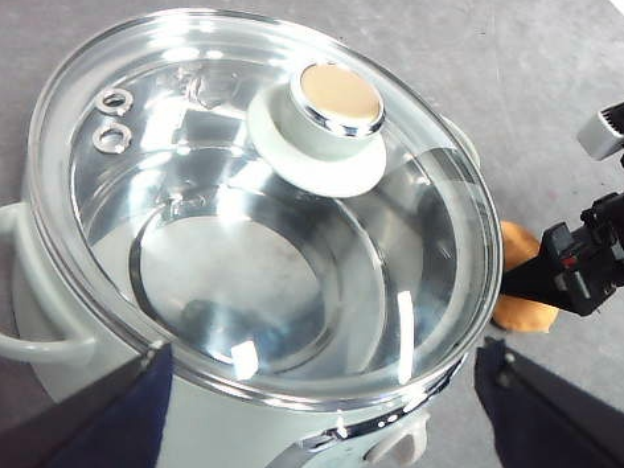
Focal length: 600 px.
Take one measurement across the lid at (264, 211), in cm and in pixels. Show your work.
True span ≈ 23.0 cm
Opposite edges: (49, 84), (475, 335)
Span in pixels = √((475 - 49)² + (335 - 84)²) = 494 px
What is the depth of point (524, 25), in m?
0.812
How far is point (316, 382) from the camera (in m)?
0.245
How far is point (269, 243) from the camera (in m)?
0.418
